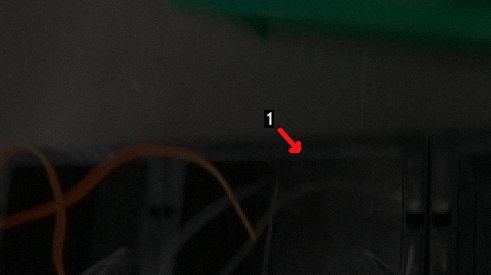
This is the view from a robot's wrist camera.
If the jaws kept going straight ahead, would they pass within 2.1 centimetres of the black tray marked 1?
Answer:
nope
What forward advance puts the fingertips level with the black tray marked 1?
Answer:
8.1 centimetres
